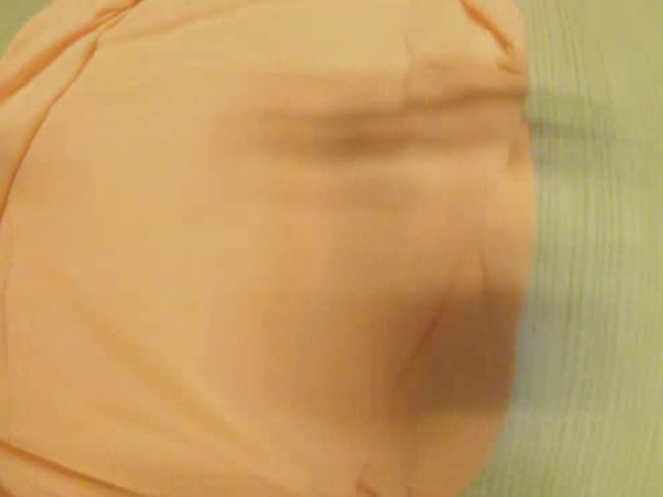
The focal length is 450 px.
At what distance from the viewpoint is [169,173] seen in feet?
0.47

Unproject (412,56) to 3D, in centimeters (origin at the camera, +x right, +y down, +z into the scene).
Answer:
(2.5, -8.0, 14.1)

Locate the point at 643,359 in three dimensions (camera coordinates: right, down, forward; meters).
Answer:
(0.097, 0.035, 0.106)

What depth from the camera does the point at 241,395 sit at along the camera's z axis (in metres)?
0.12

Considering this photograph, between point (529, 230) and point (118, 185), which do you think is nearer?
point (529, 230)

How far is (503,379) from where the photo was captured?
4.48 inches

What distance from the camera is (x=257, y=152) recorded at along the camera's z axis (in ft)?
0.46

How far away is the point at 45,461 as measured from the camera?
13.1cm

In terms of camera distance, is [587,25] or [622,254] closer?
[622,254]

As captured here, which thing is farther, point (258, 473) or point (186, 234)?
point (186, 234)

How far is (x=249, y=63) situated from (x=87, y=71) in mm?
90

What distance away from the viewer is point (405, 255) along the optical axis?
0.12 meters

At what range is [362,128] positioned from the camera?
0.448 ft

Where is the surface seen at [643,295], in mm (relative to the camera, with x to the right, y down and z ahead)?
(98, 12, 112)

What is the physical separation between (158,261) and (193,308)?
2.3 centimetres

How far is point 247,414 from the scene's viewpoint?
12.0cm

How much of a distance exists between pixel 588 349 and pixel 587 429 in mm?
29

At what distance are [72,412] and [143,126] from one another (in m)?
0.12

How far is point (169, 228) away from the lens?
139mm

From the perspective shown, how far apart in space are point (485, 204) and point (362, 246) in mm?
40

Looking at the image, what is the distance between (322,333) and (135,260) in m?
0.07
